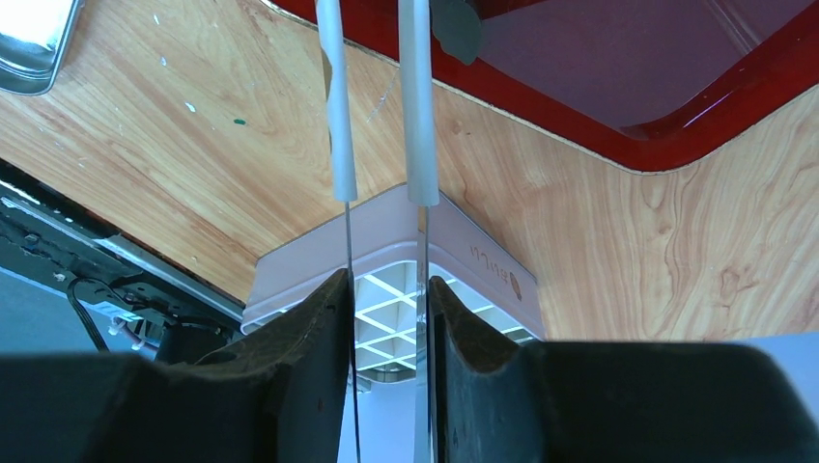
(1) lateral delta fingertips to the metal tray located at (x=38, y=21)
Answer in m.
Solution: 0.153 meters left.
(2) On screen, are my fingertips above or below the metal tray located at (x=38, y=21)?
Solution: Below.
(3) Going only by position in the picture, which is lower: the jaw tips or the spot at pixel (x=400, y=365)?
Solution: The spot at pixel (x=400, y=365).
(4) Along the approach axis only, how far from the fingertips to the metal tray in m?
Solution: 0.100 meters.
